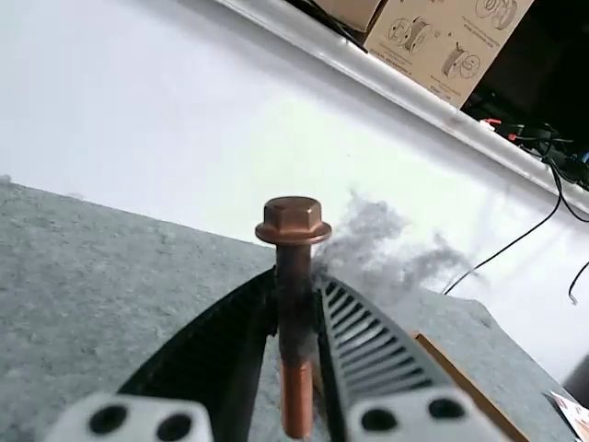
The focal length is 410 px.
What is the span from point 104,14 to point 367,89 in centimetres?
27.8

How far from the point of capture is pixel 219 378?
88mm

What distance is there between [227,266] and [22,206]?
196 millimetres

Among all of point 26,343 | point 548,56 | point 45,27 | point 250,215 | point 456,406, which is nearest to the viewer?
point 456,406

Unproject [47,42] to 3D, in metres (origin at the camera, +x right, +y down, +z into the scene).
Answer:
(-0.208, -0.151, 0.349)

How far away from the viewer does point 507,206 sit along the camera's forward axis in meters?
0.679

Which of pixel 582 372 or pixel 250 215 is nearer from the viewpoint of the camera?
pixel 250 215

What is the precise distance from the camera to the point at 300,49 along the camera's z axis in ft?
1.407

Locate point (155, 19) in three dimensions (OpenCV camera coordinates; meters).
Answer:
(-0.123, -0.180, 0.369)

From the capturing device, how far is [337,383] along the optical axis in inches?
3.32

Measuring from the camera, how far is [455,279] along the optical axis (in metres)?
0.712

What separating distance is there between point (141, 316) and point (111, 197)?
17.2 centimetres

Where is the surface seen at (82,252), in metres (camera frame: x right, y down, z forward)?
(-0.178, 0.025, 0.350)

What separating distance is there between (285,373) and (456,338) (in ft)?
1.706

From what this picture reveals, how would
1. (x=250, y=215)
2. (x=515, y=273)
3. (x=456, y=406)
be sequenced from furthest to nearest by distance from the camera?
(x=515, y=273) → (x=250, y=215) → (x=456, y=406)

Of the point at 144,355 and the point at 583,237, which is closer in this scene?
the point at 144,355

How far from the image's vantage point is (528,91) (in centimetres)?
69.6

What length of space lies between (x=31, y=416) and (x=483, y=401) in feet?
1.161

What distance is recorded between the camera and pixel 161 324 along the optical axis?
31.6 cm

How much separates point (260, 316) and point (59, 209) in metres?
0.353

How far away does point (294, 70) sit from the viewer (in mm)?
438

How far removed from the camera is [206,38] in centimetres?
39.1

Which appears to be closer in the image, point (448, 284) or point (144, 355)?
point (144, 355)
